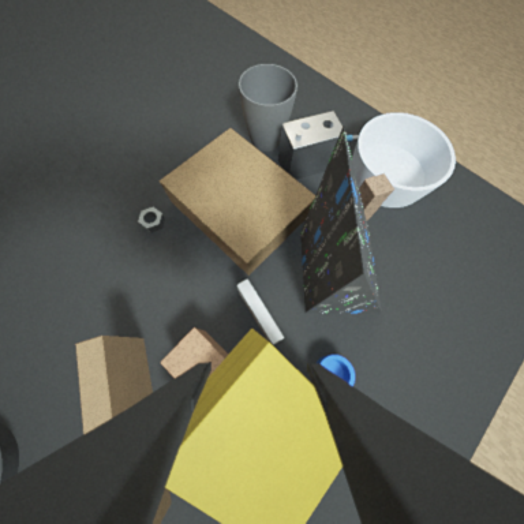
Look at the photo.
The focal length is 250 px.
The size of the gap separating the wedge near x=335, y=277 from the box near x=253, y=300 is 1.6 inches.
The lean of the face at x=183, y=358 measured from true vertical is 90°.
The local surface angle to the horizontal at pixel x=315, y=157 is 90°.
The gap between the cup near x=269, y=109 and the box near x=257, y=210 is 0.8 inches.
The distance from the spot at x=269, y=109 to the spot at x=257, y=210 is 4.6 inches.
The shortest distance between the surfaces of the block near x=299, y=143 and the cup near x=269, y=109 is 0.3 inches.
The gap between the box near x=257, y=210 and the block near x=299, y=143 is 0.8 inches.
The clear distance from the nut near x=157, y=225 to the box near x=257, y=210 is 0.8 inches.
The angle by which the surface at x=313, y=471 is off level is 28°.
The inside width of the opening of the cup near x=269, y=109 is 2.5 inches.
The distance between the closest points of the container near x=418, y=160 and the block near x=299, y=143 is 0.8 inches.
